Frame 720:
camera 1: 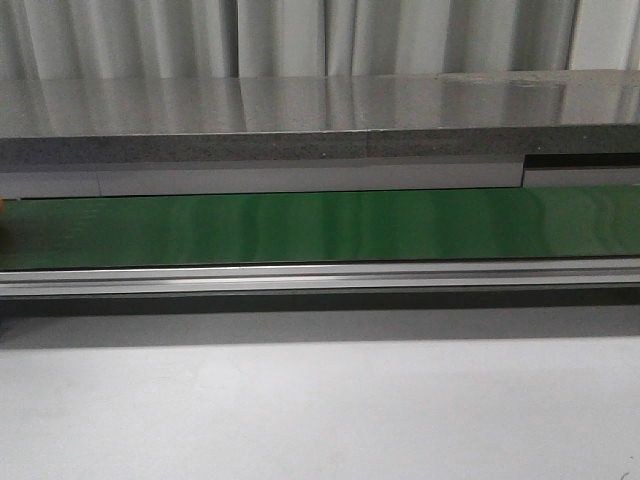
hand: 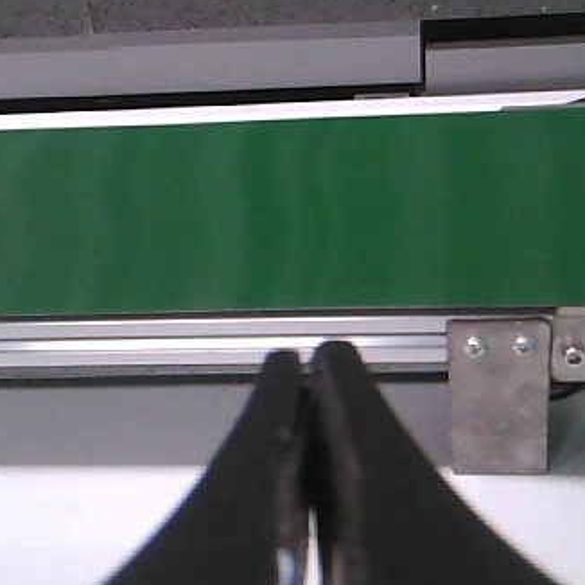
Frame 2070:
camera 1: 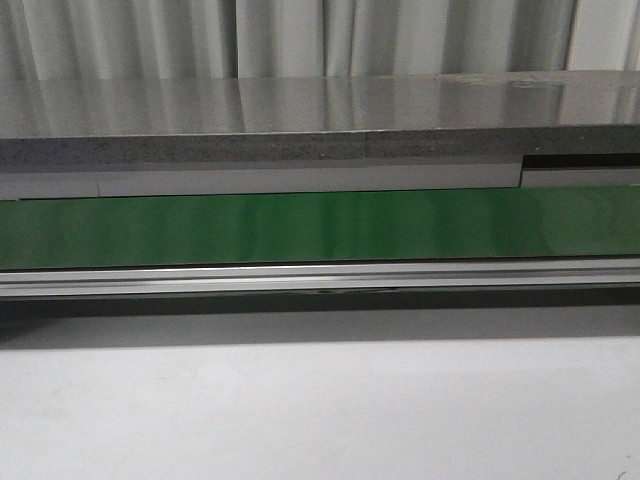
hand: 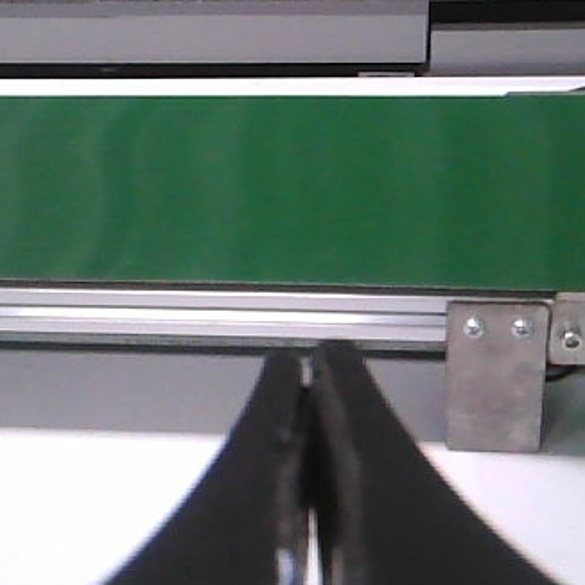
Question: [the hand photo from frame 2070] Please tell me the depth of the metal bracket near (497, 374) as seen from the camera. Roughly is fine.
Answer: 311 mm

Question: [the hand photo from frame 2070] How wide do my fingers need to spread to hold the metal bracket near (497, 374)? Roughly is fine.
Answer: 34 mm

